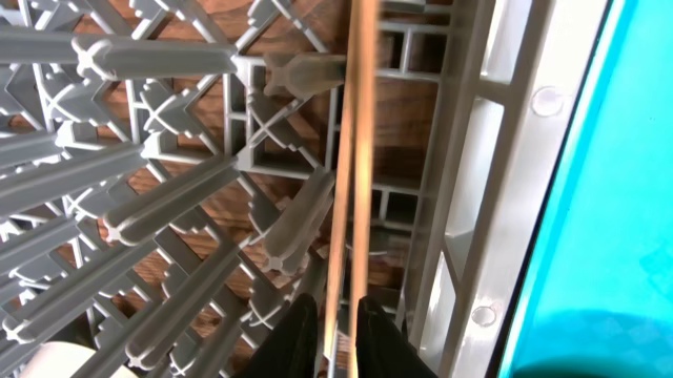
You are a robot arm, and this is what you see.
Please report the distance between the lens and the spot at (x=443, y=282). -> About 11.9 centimetres.
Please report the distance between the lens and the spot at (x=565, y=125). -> About 6.5 centimetres.
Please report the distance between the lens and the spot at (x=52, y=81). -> About 16.6 centimetres.
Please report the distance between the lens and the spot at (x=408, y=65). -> About 14.7 centimetres.
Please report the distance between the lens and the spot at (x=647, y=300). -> About 17.8 centimetres.
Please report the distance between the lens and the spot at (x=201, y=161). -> About 17.6 centimetres.
